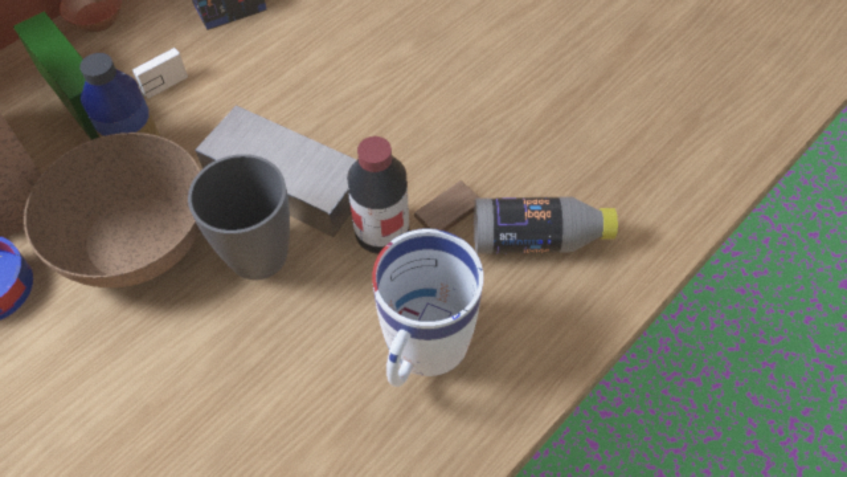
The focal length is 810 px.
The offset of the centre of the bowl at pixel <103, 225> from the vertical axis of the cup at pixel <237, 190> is 12.7 cm.
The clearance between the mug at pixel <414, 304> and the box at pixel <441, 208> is 7.0 cm.
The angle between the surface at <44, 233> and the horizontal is 67 deg.
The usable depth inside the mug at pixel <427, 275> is 10.8 cm.
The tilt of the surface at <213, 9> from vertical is 0 deg.
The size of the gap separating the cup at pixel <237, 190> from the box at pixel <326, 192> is 1.6 cm.
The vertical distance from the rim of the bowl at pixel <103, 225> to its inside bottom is 6.1 cm.
